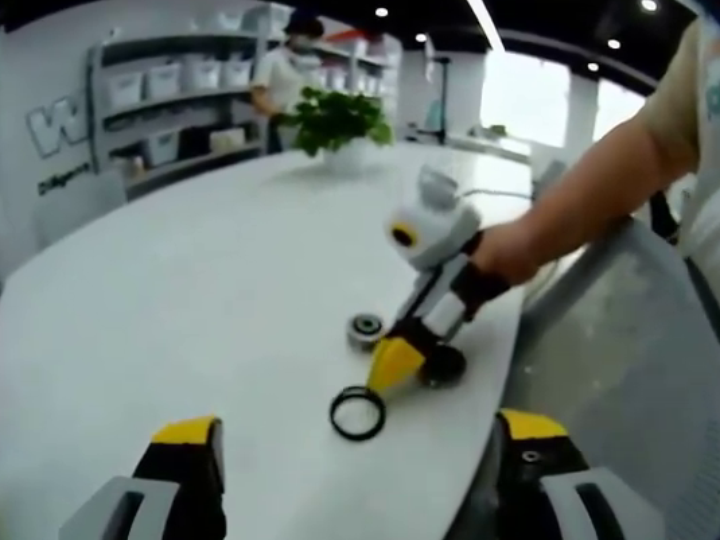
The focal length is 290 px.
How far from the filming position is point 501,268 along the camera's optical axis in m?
0.240

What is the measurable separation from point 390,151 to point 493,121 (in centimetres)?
396.0

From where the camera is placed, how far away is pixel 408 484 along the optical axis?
0.166 m

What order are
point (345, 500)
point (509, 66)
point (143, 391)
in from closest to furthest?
1. point (345, 500)
2. point (143, 391)
3. point (509, 66)

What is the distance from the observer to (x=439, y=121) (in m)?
1.909

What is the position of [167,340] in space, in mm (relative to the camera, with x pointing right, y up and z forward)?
(-227, -79, 275)

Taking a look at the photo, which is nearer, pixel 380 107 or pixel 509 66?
pixel 380 107

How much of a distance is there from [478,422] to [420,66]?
5721mm

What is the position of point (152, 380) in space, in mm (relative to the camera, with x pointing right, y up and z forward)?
(-216, -112, 224)

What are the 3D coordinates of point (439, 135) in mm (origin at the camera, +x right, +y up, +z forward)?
(609, 1037, 1967)

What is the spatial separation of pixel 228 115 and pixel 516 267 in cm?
303.8

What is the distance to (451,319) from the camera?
21.6cm

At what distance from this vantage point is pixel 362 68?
3.271 m

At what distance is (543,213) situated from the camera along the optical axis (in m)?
0.228

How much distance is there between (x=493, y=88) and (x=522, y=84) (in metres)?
0.561

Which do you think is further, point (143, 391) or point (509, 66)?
point (509, 66)

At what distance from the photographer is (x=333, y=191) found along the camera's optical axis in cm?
74.6

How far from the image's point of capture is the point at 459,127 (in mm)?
4460

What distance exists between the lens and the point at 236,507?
13.8 cm

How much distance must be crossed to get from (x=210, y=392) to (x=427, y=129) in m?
2.210

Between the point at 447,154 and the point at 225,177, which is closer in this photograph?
the point at 225,177

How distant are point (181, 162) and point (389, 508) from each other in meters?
2.369

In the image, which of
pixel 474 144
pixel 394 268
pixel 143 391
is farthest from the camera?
pixel 474 144
